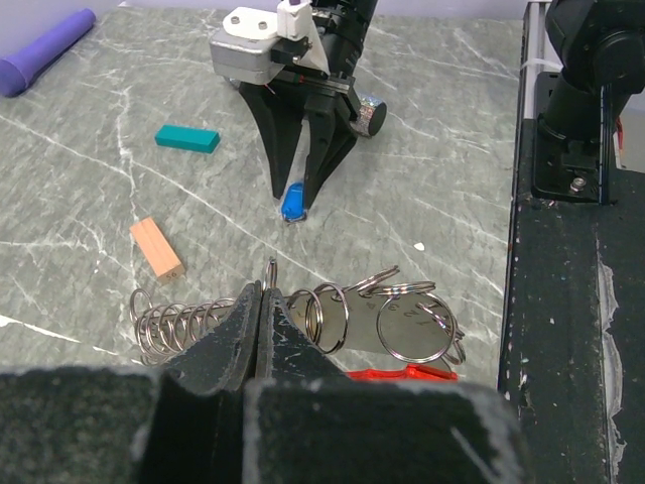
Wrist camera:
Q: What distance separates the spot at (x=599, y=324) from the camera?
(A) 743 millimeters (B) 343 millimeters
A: (B) 343 millimeters
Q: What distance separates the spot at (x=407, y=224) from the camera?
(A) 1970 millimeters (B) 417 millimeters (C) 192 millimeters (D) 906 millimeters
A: (B) 417 millimeters
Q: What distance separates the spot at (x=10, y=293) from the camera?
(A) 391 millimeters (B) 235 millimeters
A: (A) 391 millimeters
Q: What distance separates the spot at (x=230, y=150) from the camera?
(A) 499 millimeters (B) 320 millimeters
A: (A) 499 millimeters
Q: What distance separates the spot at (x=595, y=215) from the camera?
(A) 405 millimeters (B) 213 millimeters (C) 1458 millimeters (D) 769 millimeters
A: (A) 405 millimeters
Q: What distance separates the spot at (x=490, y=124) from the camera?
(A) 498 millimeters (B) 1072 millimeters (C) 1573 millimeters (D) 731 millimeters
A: (A) 498 millimeters
